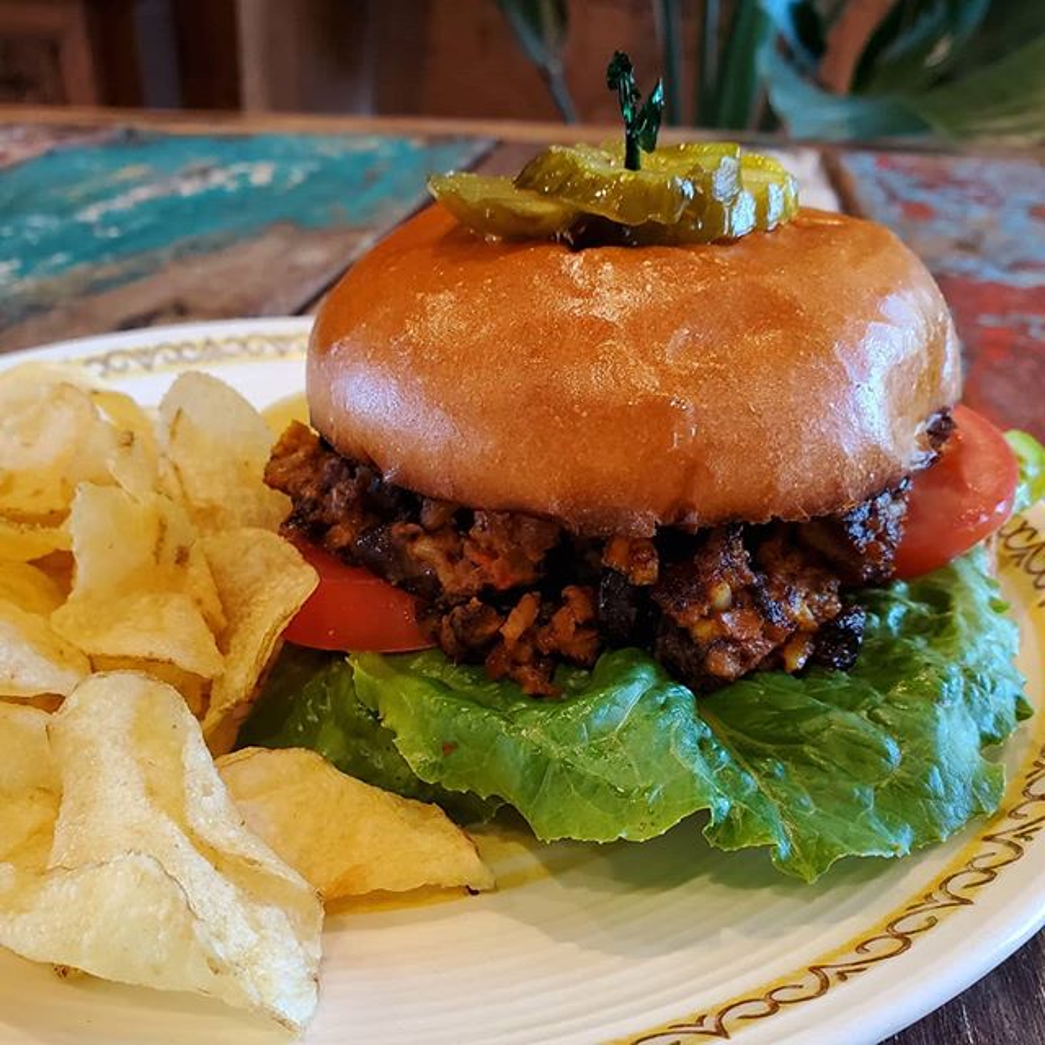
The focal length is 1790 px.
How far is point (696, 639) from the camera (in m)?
0.291
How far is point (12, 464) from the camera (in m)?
0.334
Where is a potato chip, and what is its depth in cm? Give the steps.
Location: (348, 827)
Edge pixels: (221, 771), (492, 885)
Size in pixels = √((492 - 221)² + (885 - 771)²) = 294 px
Real size ≈ 4.7 cm
Depth = focal length · real size / size in pixels = 1790 · 4.7 / 294 = 28.6 cm
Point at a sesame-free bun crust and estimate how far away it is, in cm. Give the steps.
Location: (637, 373)
Edge pixels: (309, 373), (956, 373)
Size in pixels = 956 - 309 = 647 px
Real size ≈ 10.3 cm
Depth = focal length · real size / size in pixels = 1790 · 10.3 / 647 = 28.5 cm
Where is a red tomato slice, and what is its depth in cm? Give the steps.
Location: (959, 497)
Edge pixels: (913, 575), (996, 428)
Size in pixels = √((996 - 913)² + (575 - 428)²) = 169 px
Real size ≈ 3.1 cm
Depth = focal length · real size / size in pixels = 1790 · 3.1 / 169 = 32.8 cm
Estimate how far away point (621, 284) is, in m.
0.284
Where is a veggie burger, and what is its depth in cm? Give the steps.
Location: (650, 513)
Edge pixels: (343, 278), (996, 774)
Size in pixels = √((996 - 343)² + (774 - 278)²) = 820 px
Real size ≈ 13.4 cm
Depth = focal length · real size / size in pixels = 1790 · 13.4 / 820 = 29.3 cm
